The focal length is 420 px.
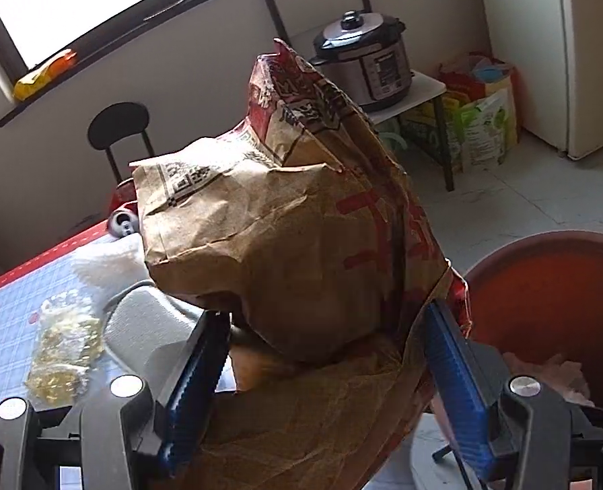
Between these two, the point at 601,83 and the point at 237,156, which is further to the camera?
the point at 601,83

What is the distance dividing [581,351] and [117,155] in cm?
145.2

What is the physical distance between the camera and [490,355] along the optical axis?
3.34 inches

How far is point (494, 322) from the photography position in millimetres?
406

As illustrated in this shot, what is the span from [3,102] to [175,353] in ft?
5.012

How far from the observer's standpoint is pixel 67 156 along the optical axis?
51.75 inches

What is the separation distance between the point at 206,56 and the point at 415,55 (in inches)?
32.71

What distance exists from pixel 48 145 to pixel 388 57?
1.197 m

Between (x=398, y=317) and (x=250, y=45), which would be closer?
(x=398, y=317)

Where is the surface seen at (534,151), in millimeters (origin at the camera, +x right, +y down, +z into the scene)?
(922, -352, 1428)

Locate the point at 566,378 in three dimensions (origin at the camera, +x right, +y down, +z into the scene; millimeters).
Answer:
(305, 166, 395)

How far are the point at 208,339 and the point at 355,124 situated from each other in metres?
0.068

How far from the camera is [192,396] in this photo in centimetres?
8.3

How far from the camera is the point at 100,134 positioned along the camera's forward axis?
117.3cm

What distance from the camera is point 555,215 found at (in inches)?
47.31

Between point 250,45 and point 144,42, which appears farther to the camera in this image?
point 250,45

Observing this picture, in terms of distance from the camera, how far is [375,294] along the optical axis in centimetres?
10.4

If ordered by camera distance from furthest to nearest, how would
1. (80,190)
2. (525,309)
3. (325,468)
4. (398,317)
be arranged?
(80,190) → (525,309) → (398,317) → (325,468)

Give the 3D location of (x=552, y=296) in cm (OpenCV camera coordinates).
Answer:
(26.9, 6.2, 38.7)

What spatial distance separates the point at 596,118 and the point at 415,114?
715 millimetres

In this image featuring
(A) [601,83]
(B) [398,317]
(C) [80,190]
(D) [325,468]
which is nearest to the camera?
(D) [325,468]

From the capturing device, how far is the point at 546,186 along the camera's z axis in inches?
50.99

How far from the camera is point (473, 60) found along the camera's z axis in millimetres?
1504
